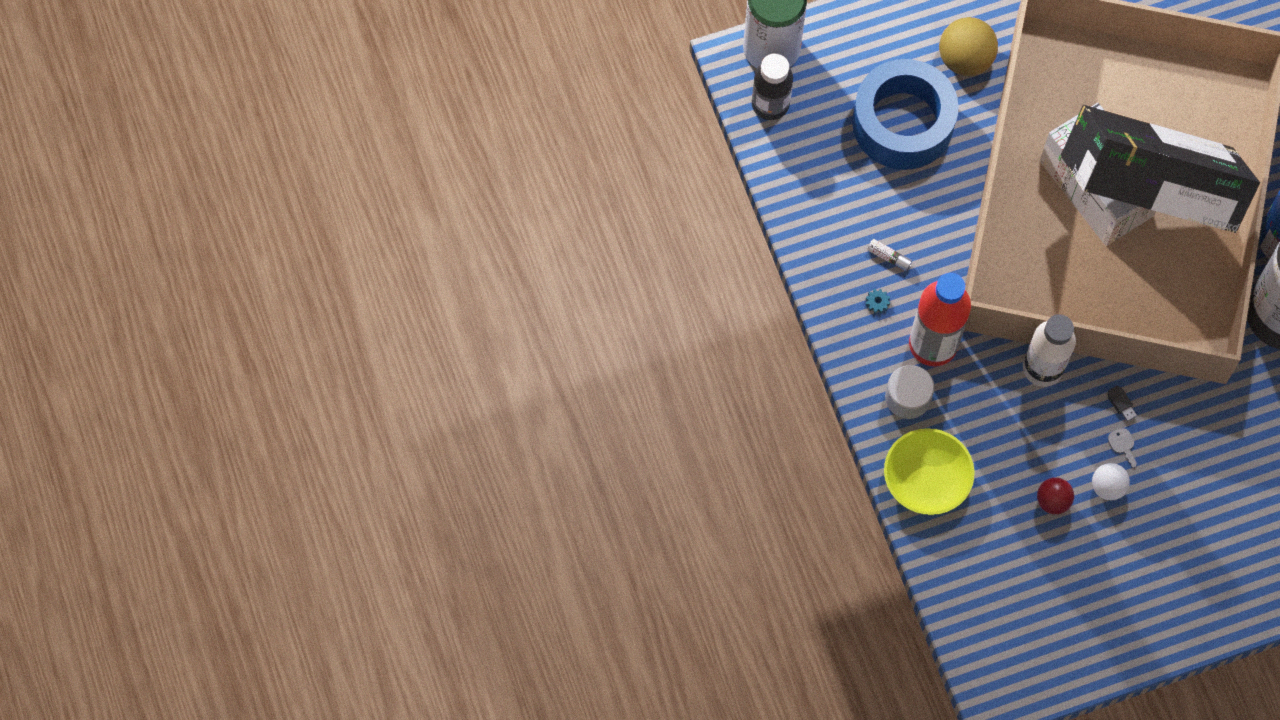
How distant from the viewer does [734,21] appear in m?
4.102

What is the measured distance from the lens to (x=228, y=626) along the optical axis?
12.401 ft

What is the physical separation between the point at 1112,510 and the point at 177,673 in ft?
4.431

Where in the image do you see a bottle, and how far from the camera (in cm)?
(940, 320), 299.2 cm

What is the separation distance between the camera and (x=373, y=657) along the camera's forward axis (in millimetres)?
3767

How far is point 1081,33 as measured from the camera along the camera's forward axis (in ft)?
10.662

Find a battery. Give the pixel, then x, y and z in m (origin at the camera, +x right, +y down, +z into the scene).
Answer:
(889, 255), at (0.277, -0.116, 3.140)

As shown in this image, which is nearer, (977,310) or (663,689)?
(977,310)

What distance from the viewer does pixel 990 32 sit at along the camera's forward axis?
318.8cm

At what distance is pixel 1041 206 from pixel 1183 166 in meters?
0.218

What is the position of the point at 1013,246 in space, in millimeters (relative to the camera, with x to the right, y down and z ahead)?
(417, -127, 3157)

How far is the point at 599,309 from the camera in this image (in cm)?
394.4

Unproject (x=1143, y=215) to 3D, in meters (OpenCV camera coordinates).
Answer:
(0.559, -0.160, 3.140)

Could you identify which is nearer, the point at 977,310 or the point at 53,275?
the point at 977,310

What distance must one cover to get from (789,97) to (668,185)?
841 millimetres

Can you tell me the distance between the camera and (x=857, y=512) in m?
3.844

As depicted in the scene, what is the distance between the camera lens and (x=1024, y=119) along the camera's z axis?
126.43 inches

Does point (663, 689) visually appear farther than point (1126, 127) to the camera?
Yes

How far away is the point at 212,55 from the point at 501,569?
2.885 feet
